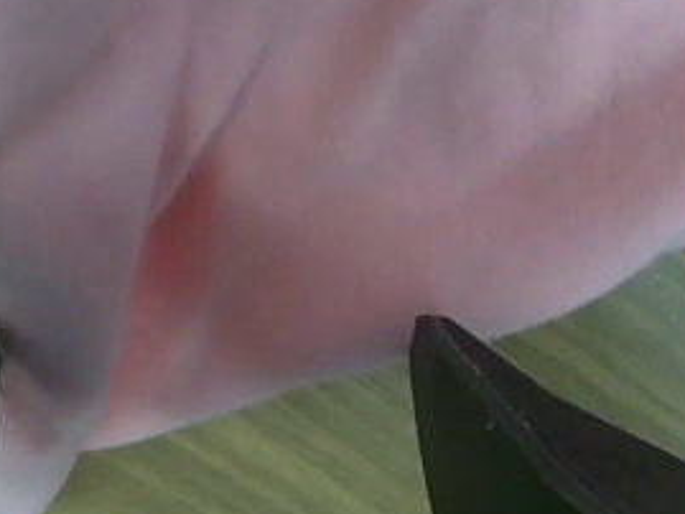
From where this photo was taken, how far away is the surface at (x=120, y=230)?
a) 3.2 in
b) 4.5 in
c) 2.2 in
d) 6.4 in
d
please estimate depth for the surface at (x=39, y=90)
a) 5.8 in
b) 2.9 in
a
How far off is the surface at (x=113, y=454) from whoever took this picture?
a) 8.1 in
b) 15.6 in
a
